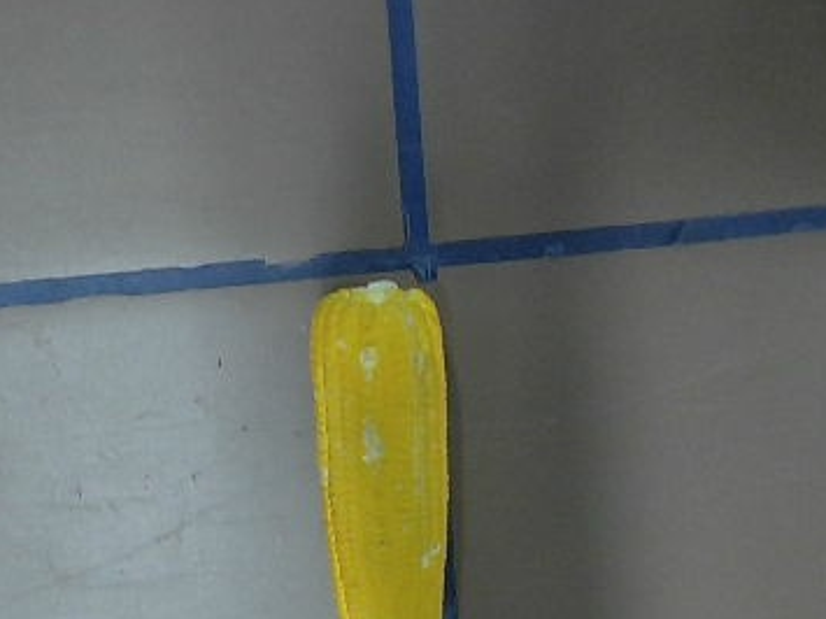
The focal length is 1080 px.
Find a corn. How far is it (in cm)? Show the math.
Location: (375, 336)
Endpoints: (326, 510), (445, 502)
Size in the image = √((445 − 326)² + (510 − 502)²) = 119 px
Physical size ≈ 4.5 cm
Distance = focal length × physical size / size in the image = 1080 × 4.5 / 119 = 40.8 cm
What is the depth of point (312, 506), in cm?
45.5
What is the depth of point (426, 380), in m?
0.399
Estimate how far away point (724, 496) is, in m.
0.451
